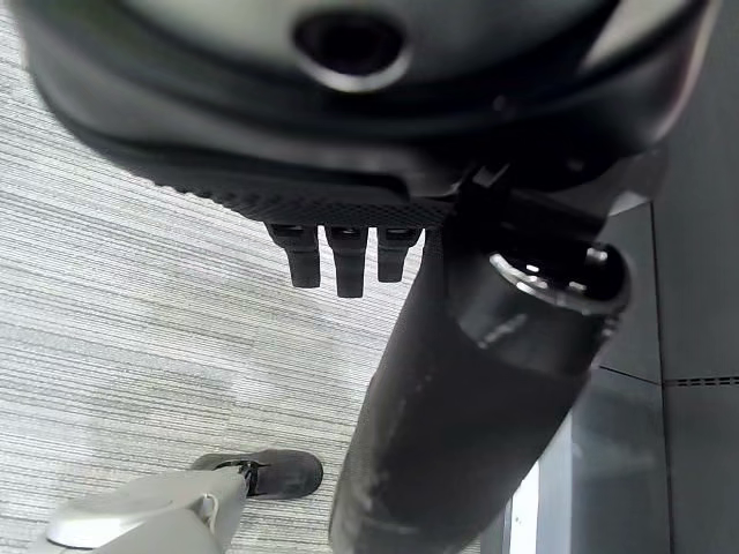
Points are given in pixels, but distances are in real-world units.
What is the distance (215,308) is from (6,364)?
0.900 ft

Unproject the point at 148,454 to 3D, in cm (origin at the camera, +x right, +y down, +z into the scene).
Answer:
(-35.1, 24.2, 51.7)

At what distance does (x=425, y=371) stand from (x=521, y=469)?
30 millimetres

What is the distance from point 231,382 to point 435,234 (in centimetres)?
58.6

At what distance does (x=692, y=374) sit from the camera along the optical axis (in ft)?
2.23

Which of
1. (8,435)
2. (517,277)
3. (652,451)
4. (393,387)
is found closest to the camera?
(517,277)

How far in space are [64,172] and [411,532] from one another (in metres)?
0.71

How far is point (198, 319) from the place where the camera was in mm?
573

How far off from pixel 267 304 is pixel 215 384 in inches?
6.00

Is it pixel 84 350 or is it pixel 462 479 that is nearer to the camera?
pixel 462 479

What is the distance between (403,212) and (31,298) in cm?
66.5

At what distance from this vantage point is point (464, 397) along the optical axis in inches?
2.64

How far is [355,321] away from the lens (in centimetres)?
66.6

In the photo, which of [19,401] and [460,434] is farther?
[19,401]

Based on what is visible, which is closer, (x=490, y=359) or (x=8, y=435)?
(x=490, y=359)

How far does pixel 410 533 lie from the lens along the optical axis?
91mm

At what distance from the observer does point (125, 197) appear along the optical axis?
0.57 metres

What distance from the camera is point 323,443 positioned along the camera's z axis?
601 millimetres

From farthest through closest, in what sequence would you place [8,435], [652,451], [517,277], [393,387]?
[652,451], [8,435], [393,387], [517,277]

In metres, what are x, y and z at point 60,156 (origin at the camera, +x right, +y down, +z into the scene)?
(-0.504, -0.208, 0.538)

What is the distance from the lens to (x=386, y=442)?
0.264 feet

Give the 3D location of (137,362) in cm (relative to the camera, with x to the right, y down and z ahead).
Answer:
(-37.8, 11.1, 53.4)

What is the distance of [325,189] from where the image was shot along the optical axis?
66 millimetres
